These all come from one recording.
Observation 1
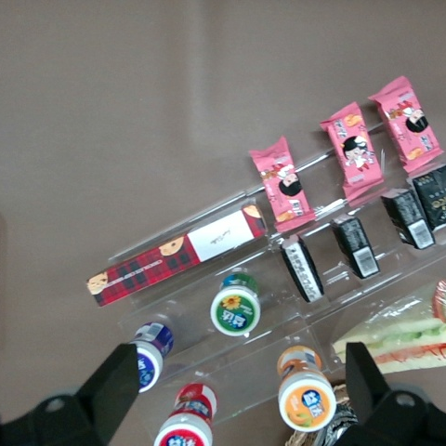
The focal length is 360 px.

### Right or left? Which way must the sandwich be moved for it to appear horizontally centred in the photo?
Left

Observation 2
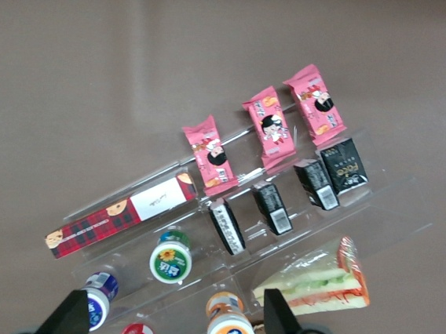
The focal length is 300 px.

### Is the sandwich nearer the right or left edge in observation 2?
Right

